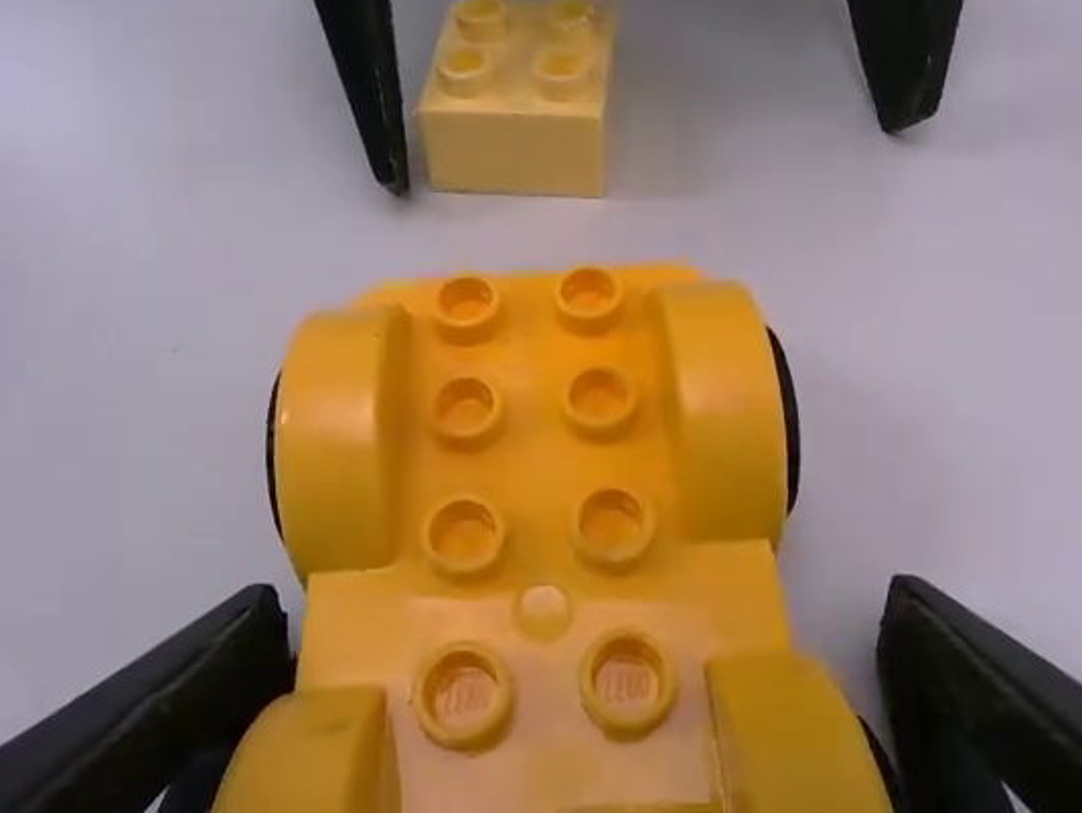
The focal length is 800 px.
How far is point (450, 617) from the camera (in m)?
0.083
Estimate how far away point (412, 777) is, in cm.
7.4
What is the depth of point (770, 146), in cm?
15.6
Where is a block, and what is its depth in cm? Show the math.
Location: (517, 92)
Opposite edges: (425, 90), (607, 97)
Apparent size = √((607 - 425)² + (97 - 90)²) = 182 px
Actual size ≈ 3.2 cm
Distance = focal length × actual size / apparent size = 800 × 3.2 / 182 = 14.1 cm
